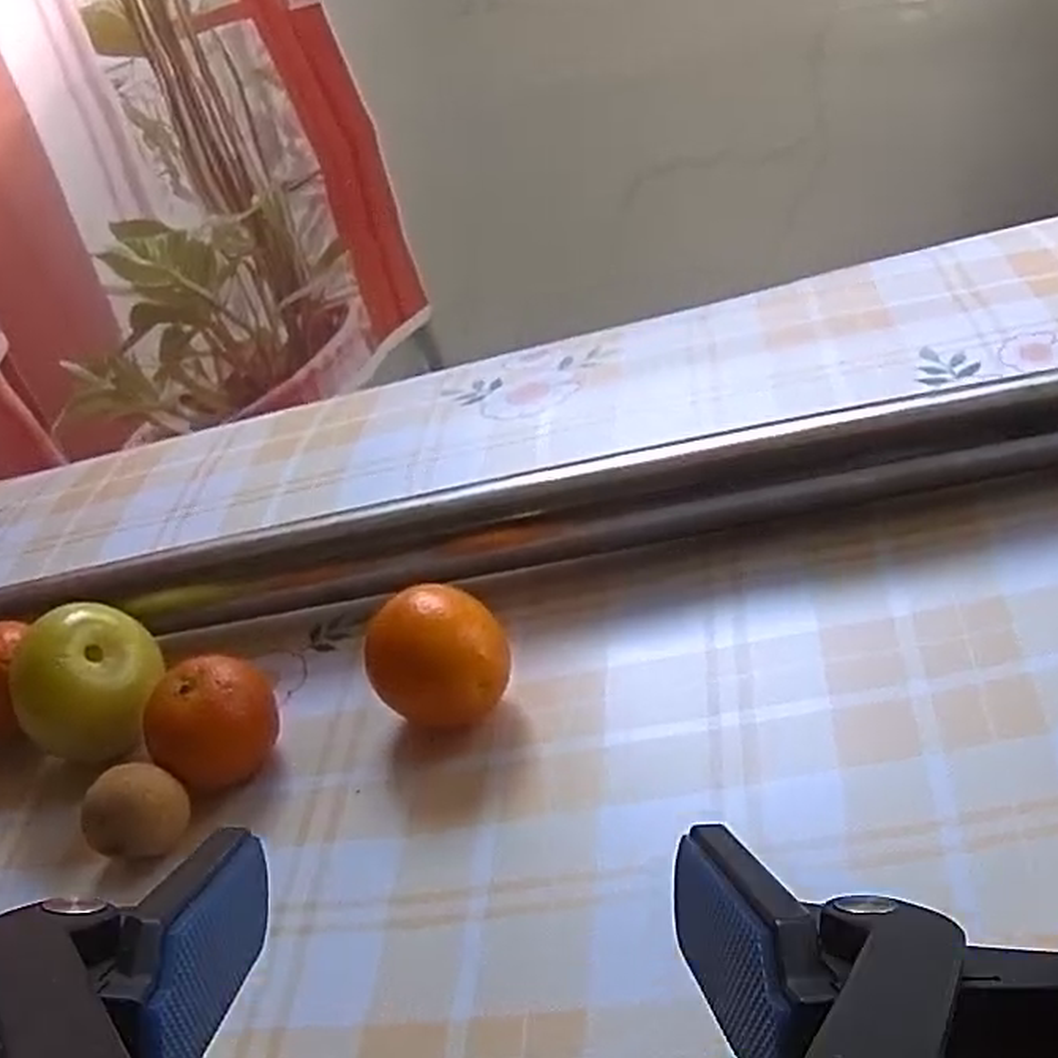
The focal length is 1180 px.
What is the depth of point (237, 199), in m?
1.10
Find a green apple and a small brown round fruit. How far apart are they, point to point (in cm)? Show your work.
Green apple: at (82, 676), depth ≈ 32.4 cm
Small brown round fruit: at (133, 807), depth ≈ 29.6 cm
Gap in the image plane ≈ 3.9 cm
Depth gap = 32.4 - 29.6 = 2.8 cm
Total distance = sqrt(gap in the image plane^2 + depth gap^2) = sqrt(3.9^2 + 2.8^2) = 4.8 cm
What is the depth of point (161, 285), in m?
1.05
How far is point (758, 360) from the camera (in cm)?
41.5
